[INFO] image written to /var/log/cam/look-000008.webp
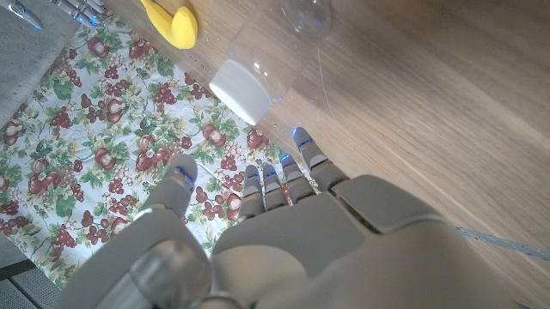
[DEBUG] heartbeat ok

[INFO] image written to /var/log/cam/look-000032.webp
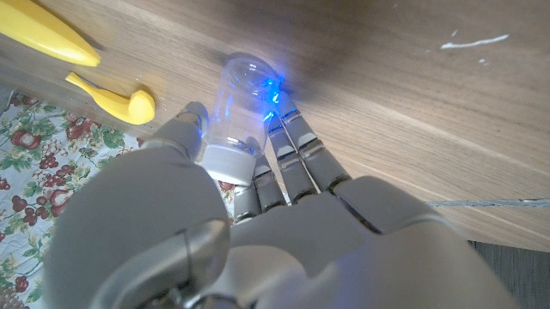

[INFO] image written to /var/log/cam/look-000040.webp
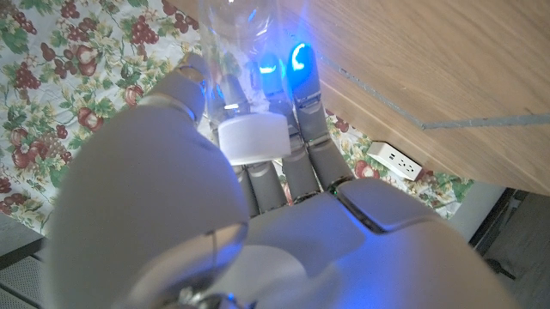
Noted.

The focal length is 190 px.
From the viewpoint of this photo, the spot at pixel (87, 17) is 23.9 inches away.
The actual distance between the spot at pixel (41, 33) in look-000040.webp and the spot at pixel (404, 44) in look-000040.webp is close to 39.3 inches.
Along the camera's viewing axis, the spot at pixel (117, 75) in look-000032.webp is 9.9 inches out.
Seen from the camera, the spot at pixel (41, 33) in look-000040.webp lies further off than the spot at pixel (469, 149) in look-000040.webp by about 10.7 inches.
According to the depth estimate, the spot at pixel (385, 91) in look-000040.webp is 13.2 inches from the camera.
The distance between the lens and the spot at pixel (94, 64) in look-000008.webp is 30.4 inches.
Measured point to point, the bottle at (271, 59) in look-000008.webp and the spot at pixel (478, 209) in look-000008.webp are 9.2 inches apart.
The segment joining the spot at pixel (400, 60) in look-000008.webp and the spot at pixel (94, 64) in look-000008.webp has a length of 42.0 inches.
